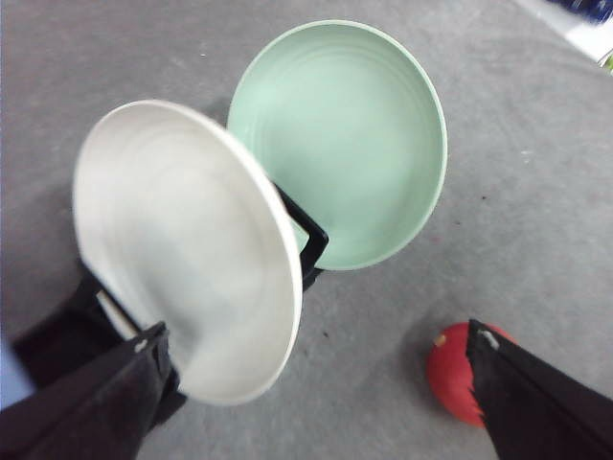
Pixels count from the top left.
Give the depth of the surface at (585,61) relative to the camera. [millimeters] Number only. 682
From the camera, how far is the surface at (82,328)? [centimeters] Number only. 34.3
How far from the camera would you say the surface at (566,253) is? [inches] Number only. 19.4
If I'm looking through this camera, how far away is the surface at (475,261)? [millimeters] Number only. 463
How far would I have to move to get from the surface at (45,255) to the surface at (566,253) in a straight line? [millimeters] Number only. 527
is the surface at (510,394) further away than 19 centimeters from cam No.
